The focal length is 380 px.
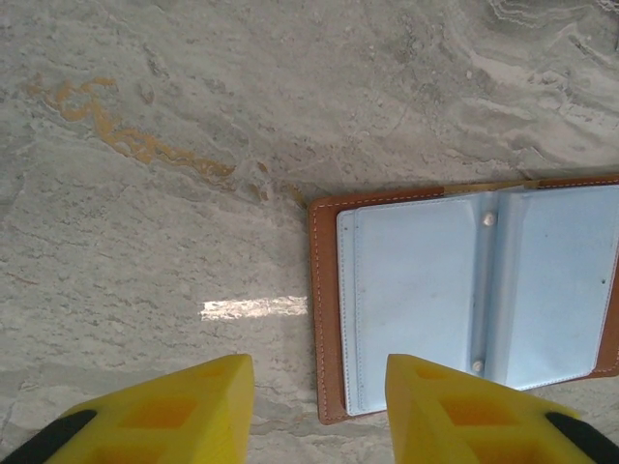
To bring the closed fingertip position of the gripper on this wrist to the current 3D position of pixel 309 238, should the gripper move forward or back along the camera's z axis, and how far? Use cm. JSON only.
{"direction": "forward", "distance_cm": 5.7}

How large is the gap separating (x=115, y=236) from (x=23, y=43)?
69mm

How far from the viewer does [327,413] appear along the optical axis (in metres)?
0.172

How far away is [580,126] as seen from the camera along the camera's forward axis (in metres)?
0.162

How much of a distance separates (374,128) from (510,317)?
10.2cm

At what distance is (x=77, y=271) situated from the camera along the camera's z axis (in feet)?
0.469

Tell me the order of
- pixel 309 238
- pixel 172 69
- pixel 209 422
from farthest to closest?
pixel 309 238 > pixel 172 69 > pixel 209 422

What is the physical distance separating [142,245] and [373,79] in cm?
10.8

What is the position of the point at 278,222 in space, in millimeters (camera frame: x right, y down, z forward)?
(-14, -4, 151)

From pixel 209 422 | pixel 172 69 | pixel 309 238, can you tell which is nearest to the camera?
pixel 209 422

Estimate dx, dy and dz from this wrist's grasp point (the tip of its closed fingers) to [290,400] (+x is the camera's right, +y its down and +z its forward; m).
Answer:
(-0.012, 0.043, 0.082)

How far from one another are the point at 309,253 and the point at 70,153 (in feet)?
0.309

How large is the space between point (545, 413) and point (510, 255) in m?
0.108

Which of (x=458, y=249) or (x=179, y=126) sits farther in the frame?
(x=458, y=249)

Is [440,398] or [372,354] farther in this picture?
[372,354]

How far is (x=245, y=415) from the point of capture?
8.3cm

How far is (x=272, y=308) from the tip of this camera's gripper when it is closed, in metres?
0.071

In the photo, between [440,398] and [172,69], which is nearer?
[440,398]

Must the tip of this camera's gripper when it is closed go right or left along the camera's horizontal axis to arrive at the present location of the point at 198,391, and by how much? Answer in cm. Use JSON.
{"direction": "left", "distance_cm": 2.3}

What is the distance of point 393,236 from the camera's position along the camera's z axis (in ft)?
0.499

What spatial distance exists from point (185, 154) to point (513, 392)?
0.404ft

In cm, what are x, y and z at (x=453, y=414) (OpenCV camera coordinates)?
(2.5, 3.3, 6.8)

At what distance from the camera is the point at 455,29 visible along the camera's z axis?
14.3 cm

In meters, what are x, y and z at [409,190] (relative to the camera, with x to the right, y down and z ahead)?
(0.039, -0.017, 0.155)

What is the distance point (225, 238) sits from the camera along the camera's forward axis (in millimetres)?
149

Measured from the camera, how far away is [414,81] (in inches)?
5.72

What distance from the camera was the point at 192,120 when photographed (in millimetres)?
136
